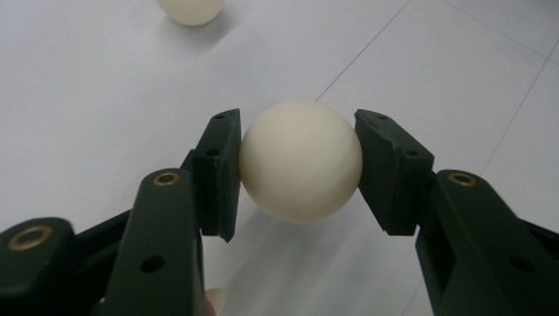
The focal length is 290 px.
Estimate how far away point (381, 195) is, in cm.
8.9
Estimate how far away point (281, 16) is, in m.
0.183
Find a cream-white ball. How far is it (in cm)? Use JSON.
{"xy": [301, 161], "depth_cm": 8.8}
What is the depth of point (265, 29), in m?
0.178
